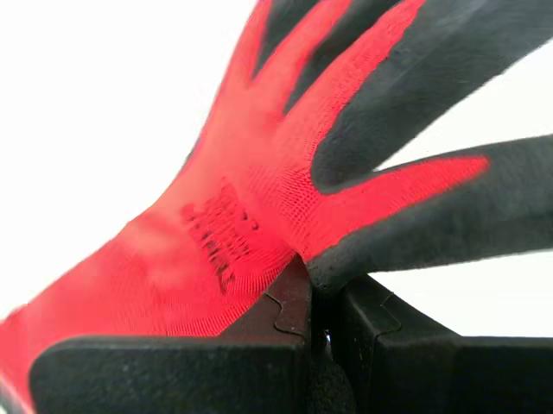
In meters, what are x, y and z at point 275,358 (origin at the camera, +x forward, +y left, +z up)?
(0.034, 0.001, -0.015)

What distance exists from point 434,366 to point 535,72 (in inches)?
9.67

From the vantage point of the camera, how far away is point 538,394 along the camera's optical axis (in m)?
0.036

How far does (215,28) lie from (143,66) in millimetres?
44

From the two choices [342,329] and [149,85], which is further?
[149,85]

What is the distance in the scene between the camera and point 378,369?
57 millimetres

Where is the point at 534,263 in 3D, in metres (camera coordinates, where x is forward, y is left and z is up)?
(0.217, -0.163, -0.036)

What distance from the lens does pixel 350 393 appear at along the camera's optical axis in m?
0.073

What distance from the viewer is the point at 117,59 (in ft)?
0.578

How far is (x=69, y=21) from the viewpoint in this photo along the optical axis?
172mm

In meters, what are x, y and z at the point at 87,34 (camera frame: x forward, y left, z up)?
(0.174, 0.103, 0.090)

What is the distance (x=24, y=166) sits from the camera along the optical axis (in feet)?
0.560

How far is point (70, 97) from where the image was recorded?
173mm

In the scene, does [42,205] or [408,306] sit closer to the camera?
[408,306]

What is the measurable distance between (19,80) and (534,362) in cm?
22.5

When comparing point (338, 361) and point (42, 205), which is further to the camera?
point (42, 205)

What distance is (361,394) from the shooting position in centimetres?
6.6

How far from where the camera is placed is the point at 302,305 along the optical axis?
0.223 ft

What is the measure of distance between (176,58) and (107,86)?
3.9 cm

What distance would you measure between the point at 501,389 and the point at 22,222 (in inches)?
8.21

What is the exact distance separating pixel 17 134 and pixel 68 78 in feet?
0.126

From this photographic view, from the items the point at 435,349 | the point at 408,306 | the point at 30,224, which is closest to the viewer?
the point at 435,349

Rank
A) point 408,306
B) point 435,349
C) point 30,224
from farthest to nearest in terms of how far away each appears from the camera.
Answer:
point 30,224, point 408,306, point 435,349
